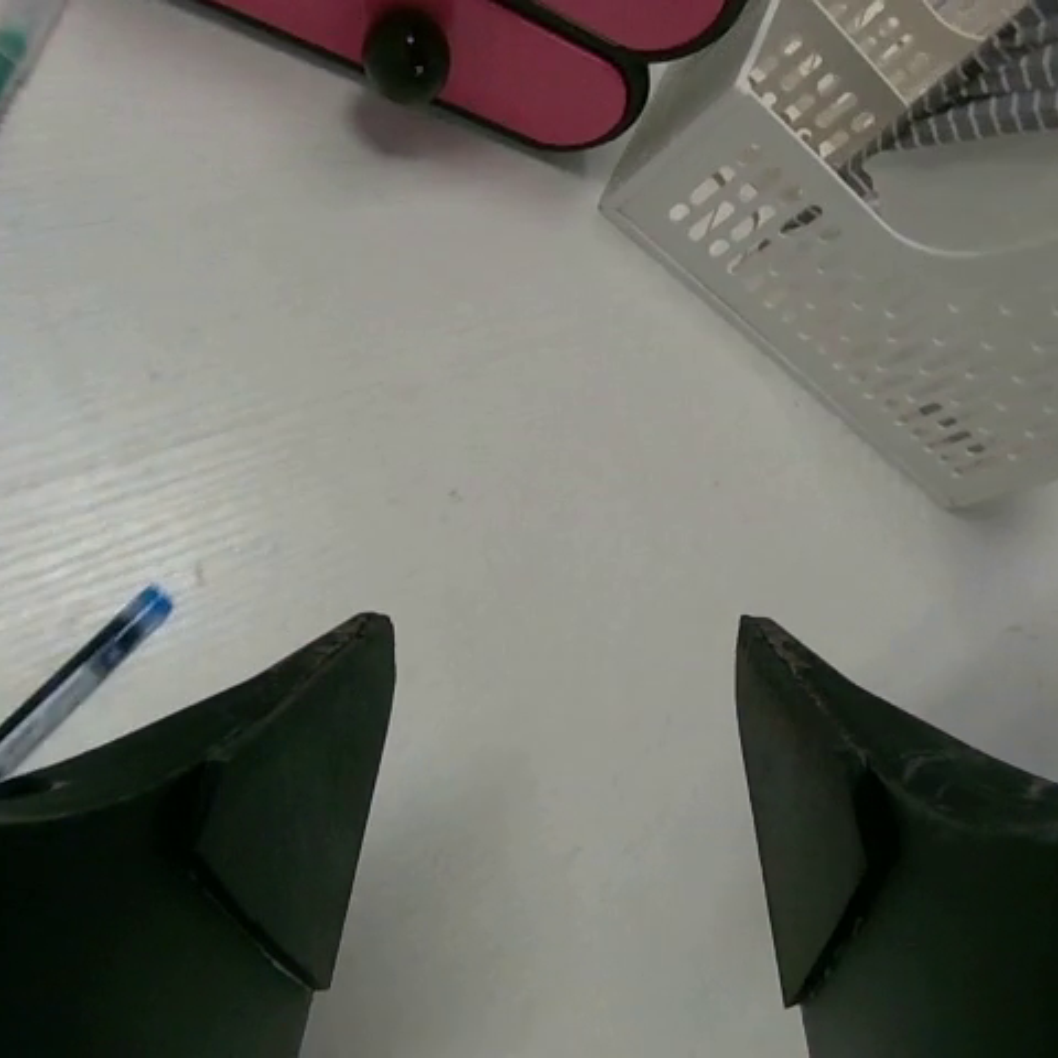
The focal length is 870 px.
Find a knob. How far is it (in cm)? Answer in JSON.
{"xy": [404, 45], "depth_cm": 29.2}
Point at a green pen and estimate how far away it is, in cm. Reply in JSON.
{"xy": [7, 42], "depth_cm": 25.9}
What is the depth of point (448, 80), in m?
0.329
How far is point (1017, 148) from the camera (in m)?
0.344
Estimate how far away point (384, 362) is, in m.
0.308
